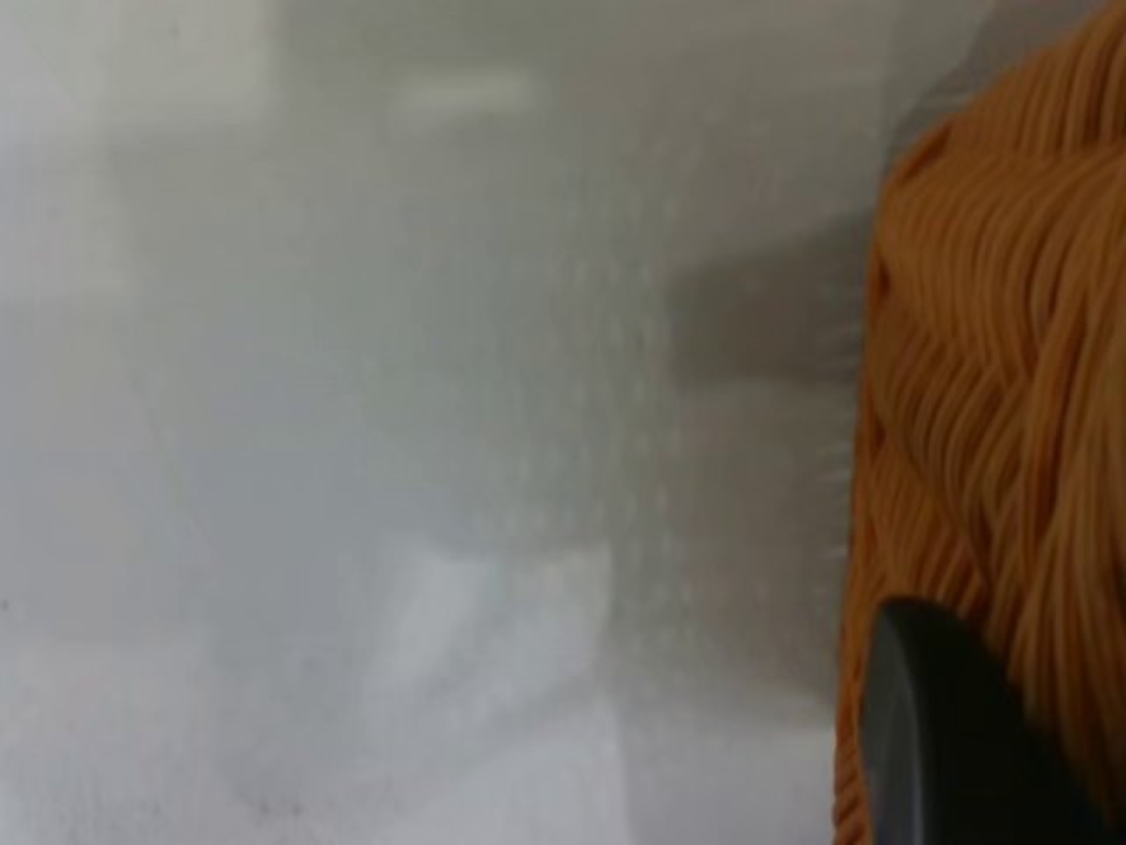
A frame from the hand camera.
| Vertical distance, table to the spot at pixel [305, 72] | 0.000 metres |
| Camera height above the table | 0.165 metres |
